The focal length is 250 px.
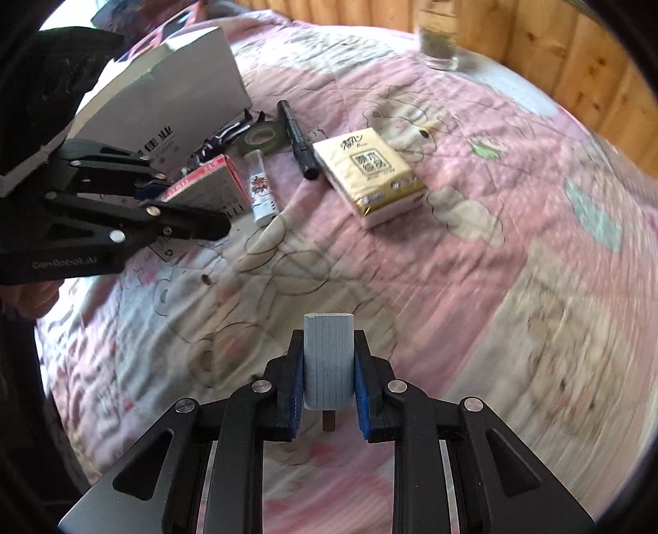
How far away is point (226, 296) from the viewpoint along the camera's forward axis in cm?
16.9

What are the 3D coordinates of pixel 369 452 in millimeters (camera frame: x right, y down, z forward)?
(26, 107, 121)

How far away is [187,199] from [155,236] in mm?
28

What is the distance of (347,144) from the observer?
0.565ft

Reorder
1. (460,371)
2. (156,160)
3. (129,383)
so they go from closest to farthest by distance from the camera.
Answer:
(460,371) → (129,383) → (156,160)

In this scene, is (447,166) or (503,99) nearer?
(447,166)

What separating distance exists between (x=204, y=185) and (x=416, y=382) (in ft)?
0.540

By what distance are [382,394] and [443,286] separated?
0.099 meters

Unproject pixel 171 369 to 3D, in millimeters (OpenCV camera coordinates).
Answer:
(-114, 73, 154)

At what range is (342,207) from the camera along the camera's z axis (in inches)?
7.20

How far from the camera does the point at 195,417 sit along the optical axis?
0.200 ft

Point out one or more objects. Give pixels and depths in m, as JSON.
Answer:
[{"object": "grey ribbed charger plug", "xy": [329, 357], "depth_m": 0.100}]

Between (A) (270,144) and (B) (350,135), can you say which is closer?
(B) (350,135)

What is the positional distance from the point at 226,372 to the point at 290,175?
161 mm

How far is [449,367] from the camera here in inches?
5.23

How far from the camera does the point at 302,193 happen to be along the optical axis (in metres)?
0.191

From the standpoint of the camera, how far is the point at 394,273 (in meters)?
0.159

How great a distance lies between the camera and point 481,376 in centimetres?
12.7
